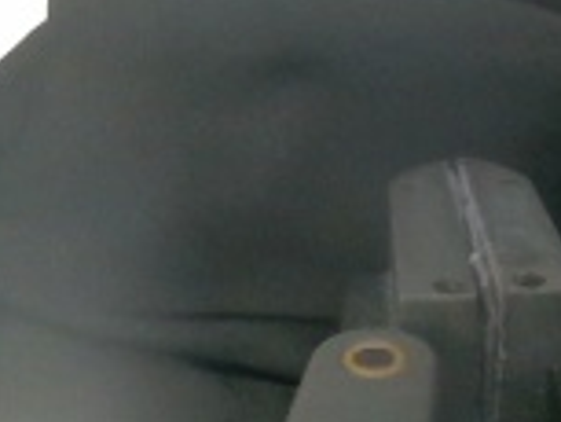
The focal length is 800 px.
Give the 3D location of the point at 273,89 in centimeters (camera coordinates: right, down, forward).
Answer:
(-0.1, -2.3, 15.3)

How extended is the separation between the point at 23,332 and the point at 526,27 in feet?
0.338

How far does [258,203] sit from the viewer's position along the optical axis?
0.143 meters

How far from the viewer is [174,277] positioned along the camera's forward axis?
0.478 ft

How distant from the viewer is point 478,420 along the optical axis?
0.084 m

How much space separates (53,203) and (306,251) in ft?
0.172

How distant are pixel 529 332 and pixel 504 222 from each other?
0.017 metres

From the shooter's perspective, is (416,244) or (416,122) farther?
(416,122)

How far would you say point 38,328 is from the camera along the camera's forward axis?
0.149 meters

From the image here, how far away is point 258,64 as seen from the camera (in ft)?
0.506

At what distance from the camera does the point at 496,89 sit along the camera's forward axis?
0.133 m

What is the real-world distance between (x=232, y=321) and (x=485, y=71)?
6.1cm

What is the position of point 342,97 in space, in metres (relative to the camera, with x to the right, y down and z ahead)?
(0.012, -0.021, 0.146)

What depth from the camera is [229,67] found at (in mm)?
157

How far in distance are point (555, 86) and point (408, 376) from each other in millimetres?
76

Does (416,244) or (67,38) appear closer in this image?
(416,244)

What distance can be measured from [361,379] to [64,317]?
0.088 meters

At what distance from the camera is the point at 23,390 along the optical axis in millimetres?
138

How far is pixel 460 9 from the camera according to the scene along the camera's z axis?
138 mm

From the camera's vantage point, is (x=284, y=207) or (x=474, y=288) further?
(x=284, y=207)

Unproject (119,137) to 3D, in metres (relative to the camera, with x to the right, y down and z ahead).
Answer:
(-0.031, -0.014, 0.160)
